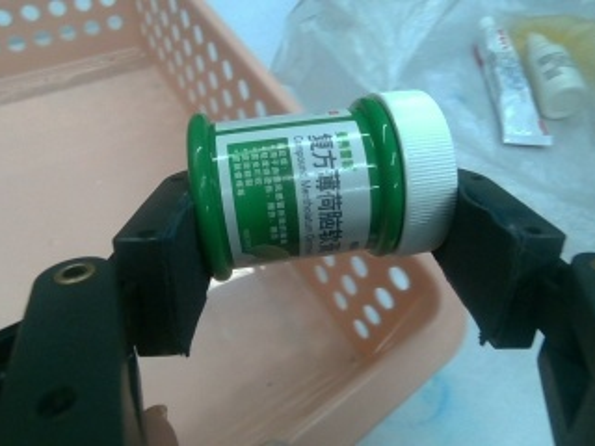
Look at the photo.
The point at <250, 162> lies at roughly 3in from the camera.
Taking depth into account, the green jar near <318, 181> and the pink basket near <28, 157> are 8in apart.
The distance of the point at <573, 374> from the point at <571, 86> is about 11in.
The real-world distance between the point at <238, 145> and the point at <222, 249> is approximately 1in.
